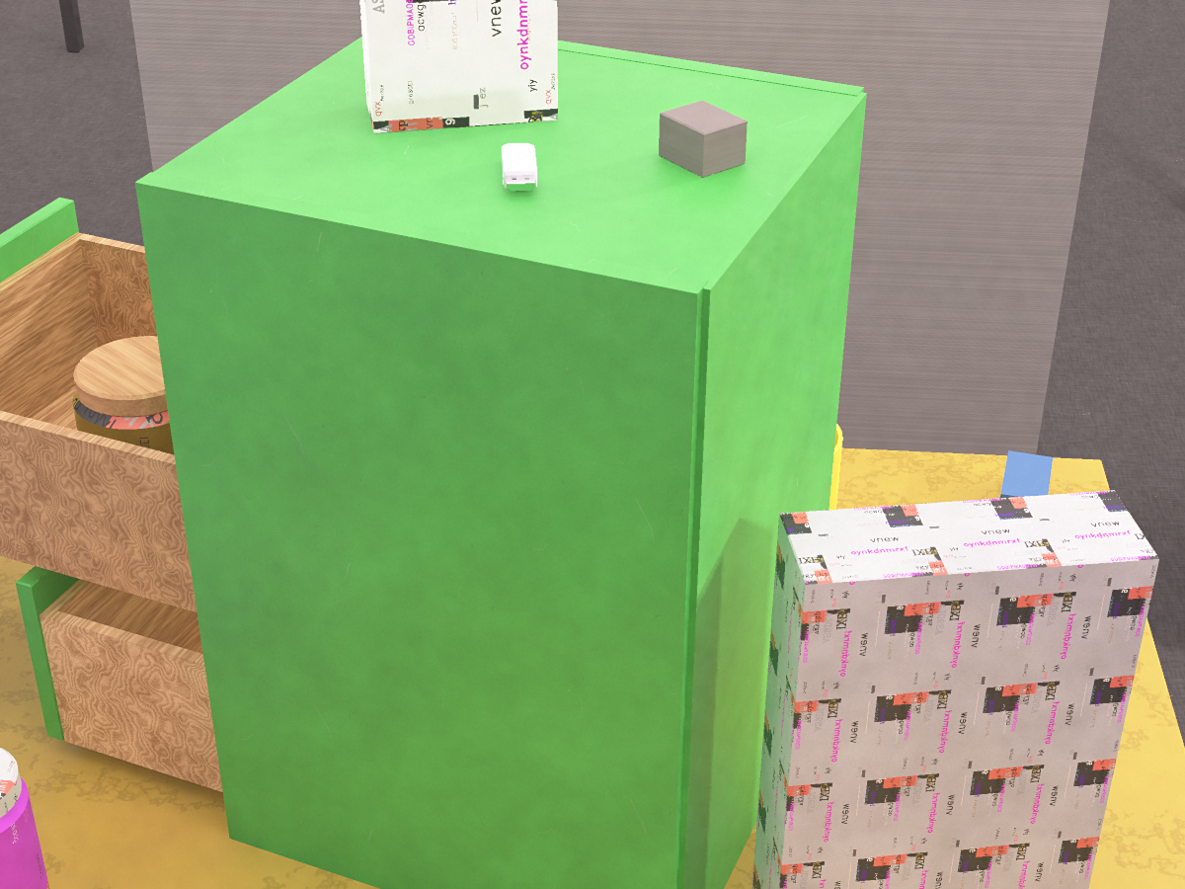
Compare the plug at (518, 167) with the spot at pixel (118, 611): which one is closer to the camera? The plug at (518, 167).
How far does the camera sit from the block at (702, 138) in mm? 878 millimetres.
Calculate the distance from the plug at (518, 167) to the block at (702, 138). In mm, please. 91 millimetres.
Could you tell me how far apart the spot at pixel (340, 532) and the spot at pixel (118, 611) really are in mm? 305 millimetres.
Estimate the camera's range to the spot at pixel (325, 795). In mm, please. 1061 millimetres.
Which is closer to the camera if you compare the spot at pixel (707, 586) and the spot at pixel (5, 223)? The spot at pixel (707, 586).
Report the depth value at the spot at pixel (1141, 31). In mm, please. 4512 millimetres.
